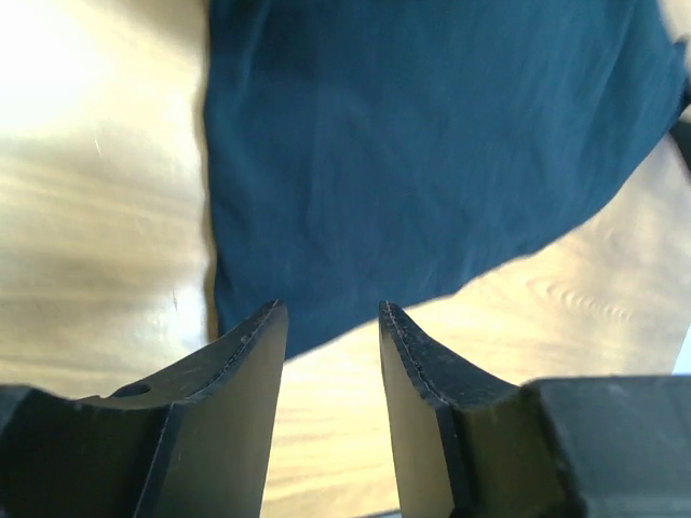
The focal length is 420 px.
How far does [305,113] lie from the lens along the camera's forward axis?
180mm

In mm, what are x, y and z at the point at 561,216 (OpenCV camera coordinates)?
(151, -34, 297)

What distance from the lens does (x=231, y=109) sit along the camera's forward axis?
0.557 ft

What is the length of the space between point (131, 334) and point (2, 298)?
44mm

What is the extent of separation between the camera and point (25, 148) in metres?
0.137

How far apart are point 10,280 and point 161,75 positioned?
9.0 cm

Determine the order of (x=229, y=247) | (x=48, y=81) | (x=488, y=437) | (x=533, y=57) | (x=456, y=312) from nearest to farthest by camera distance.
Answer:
(x=488, y=437), (x=48, y=81), (x=229, y=247), (x=533, y=57), (x=456, y=312)

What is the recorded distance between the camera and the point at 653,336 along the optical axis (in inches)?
21.52

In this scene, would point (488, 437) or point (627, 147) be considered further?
point (627, 147)

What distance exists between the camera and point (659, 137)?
0.342 meters

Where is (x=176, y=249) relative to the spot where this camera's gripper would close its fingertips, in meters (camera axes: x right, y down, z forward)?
(-0.065, -0.022, 0.024)

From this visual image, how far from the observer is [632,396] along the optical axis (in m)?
0.033

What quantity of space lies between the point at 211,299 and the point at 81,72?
0.318 ft

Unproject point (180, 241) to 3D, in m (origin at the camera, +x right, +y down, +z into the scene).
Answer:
(-0.069, -0.010, 0.174)

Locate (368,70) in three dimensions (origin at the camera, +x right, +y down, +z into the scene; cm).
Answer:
(0.9, -8.3, 17.9)

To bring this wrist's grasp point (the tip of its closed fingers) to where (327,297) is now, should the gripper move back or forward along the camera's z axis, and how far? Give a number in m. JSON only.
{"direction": "forward", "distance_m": 0.071}

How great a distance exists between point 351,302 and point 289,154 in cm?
8.6

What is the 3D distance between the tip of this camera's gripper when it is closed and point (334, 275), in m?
0.070

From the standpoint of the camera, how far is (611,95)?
284 mm

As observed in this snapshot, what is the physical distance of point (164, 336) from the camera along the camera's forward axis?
0.178 meters

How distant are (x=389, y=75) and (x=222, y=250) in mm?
106

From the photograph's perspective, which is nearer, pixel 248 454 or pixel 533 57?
pixel 248 454

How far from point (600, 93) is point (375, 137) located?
0.598ft

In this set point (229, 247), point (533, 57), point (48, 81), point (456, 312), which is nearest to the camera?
point (48, 81)

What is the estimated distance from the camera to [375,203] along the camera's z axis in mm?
212

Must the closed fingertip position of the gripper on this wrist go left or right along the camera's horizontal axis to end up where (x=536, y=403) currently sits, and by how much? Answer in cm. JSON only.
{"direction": "right", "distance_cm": 2.1}

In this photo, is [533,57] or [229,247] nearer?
[229,247]
